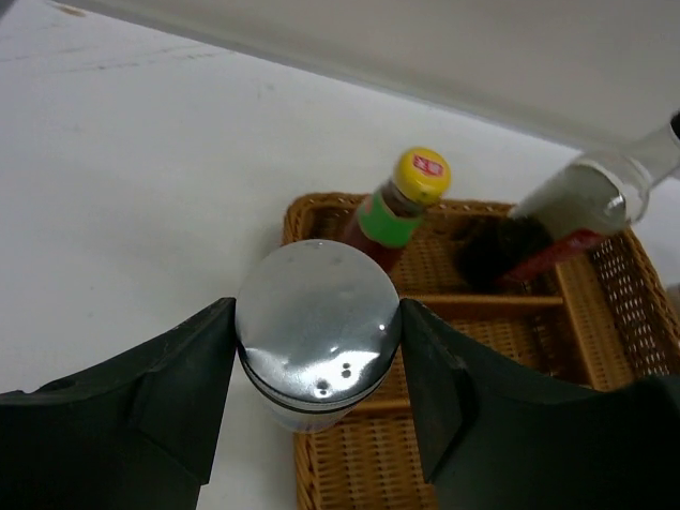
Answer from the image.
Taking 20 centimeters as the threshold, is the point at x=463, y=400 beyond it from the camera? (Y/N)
N.

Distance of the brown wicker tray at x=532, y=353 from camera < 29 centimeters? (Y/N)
N.

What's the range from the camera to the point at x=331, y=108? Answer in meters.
0.521 meters.

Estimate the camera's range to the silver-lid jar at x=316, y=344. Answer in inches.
5.0 inches.

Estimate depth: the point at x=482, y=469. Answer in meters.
0.070 meters.

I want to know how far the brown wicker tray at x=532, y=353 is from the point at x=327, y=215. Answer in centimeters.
25.4 centimeters.

